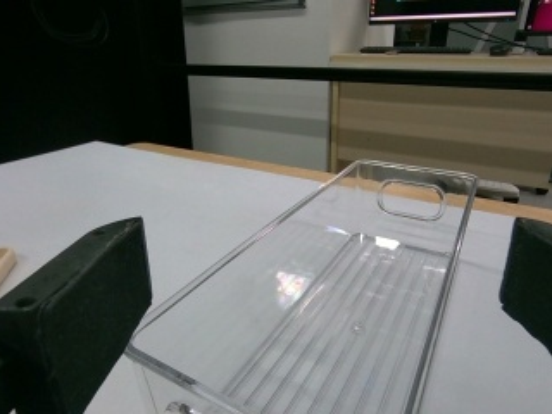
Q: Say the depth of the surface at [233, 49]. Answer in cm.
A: 164.0
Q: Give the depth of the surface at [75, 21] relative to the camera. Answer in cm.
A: 142.1
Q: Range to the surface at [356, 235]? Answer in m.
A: 0.341
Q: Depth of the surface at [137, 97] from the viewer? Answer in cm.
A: 161.9
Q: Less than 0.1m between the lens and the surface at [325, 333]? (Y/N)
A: N
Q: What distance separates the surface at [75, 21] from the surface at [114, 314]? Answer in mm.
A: 1681
